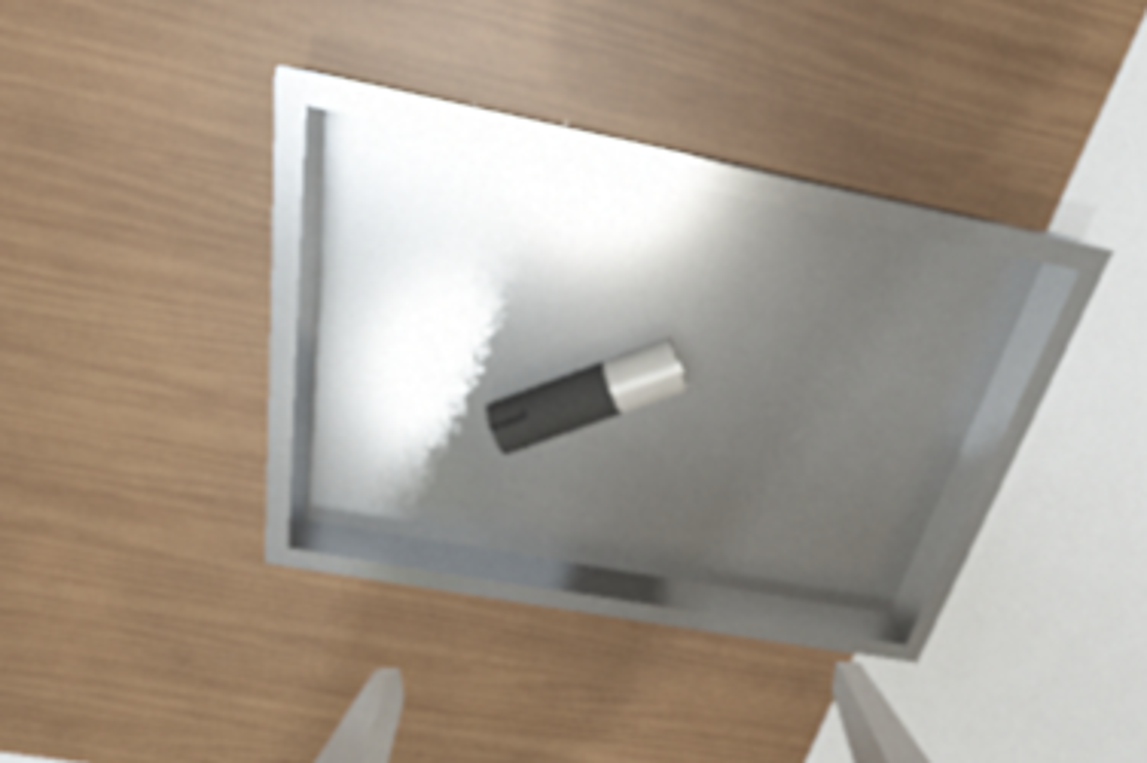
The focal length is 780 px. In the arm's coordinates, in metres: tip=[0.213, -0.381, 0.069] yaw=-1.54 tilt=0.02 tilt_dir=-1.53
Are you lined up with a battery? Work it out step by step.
Battery: pixel (587, 398)
Where the gripper would land: (605, 417)
Error right in the picture ≈ -0.005 m
Error up in the picture ≈ 0.006 m
Picture right, in the arm's axes = (cos(yaw), sin(yaw)) = (cos(-1.54), sin(-1.54)) = (0.031, -1.000)
Picture up, in the arm's axes = (-sin(yaw), cos(yaw)) = (1.000, 0.031)
Move = error right × picture right + error up × picture up = -0.005 × (0.031, -1.000) + 0.006 × (1.000, 0.031) = (0.006, 0.005) m
Goal = tip + move = (0.213, -0.381) + (0.006, 0.005) = (0.219, -0.376) m
Length of the move = √(0.006² + 0.005²) = 0.008 m
Lined up (within 0.02 m)? 0.008 < 0.02, so yes
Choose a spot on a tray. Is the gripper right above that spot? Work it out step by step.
Tray: pixel (565, 270)
Where the gripper would land: (605, 417)
Error right in the picture ≈ -0.009 m
Error up in the picture ≈ 0.035 m
Picture right, in the arm's axes = (cos(yaw), sin(yaw)) = (cos(-1.54), sin(-1.54)) = (0.031, -1.000)
Picture up, in the arm's axes = (-sin(yaw), cos(yaw)) = (1.000, 0.031)
Move = error right × picture right + error up × picture up = -0.009 × (0.031, -1.000) + 0.035 × (1.000, 0.031) = (0.035, 0.010) m
Goal = tip + move = (0.213, -0.381) + (0.035, 0.010) = (0.248, -0.371) m
Length of the move = √(0.035² + 0.010²) = 0.036 m
Lined up (within 0.02 m)? 0.036 ≥ 0.02, so no
